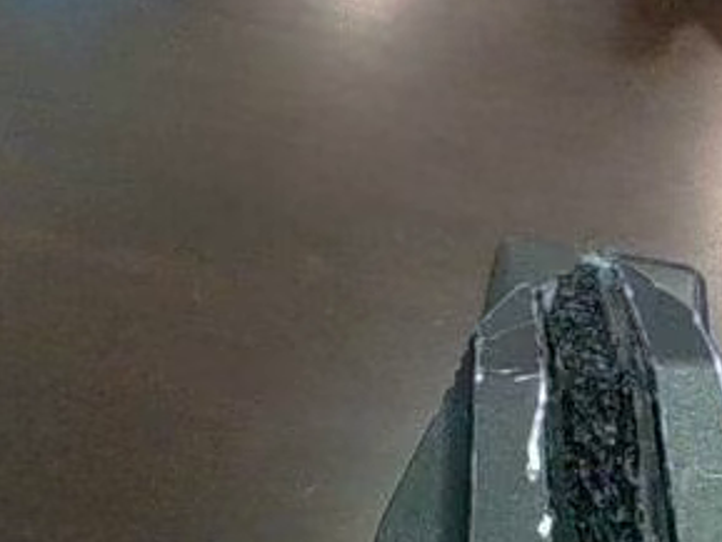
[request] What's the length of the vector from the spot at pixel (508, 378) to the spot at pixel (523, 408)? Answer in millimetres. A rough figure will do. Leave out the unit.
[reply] 5
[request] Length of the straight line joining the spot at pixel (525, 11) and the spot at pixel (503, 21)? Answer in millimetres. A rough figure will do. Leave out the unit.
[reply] 16
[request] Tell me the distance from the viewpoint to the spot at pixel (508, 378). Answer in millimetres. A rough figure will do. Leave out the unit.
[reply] 88
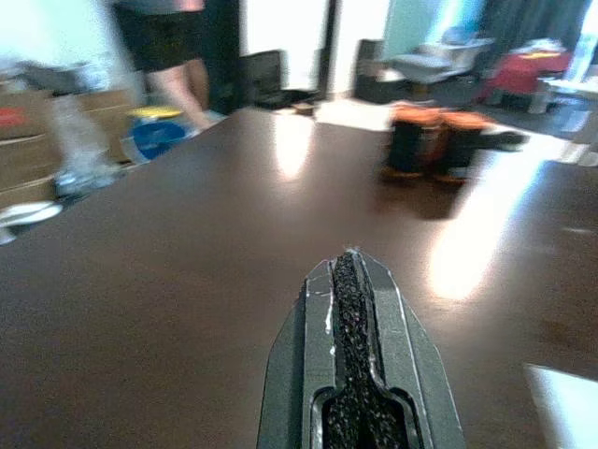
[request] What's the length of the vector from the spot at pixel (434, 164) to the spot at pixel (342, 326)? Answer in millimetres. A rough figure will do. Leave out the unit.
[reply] 542
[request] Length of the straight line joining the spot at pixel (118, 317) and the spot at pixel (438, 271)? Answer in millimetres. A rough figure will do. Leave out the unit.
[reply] 281
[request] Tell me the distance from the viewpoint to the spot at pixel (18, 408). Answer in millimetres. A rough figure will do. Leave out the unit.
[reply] 225
